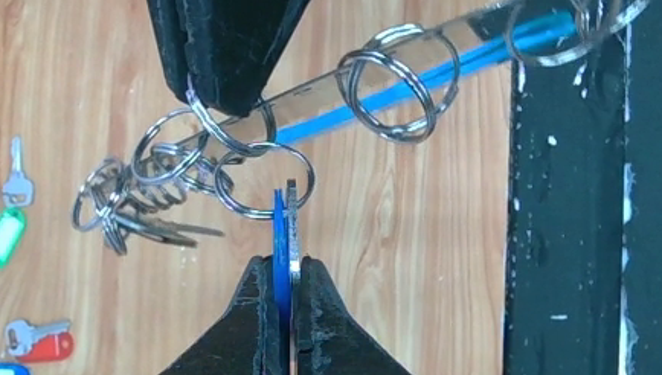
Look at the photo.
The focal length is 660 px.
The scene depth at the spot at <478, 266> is 41 cm.
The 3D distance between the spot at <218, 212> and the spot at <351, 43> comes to 14 cm.
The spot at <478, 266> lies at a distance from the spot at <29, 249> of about 31 cm.
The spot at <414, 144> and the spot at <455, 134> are 3 cm apart.
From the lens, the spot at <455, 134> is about 42 cm away.
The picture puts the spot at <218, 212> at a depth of 44 cm.
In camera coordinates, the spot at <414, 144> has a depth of 42 cm.
